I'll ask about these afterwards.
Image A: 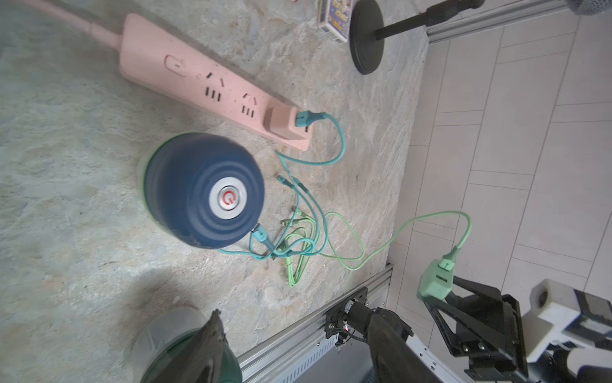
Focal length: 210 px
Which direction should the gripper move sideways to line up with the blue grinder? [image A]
Left.

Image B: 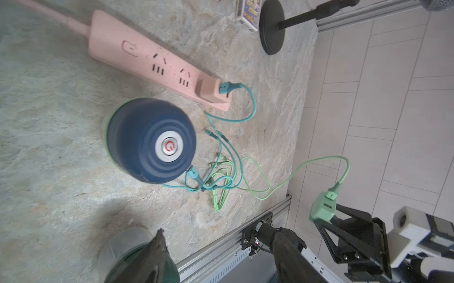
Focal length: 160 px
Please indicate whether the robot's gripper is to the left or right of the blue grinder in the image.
Right.

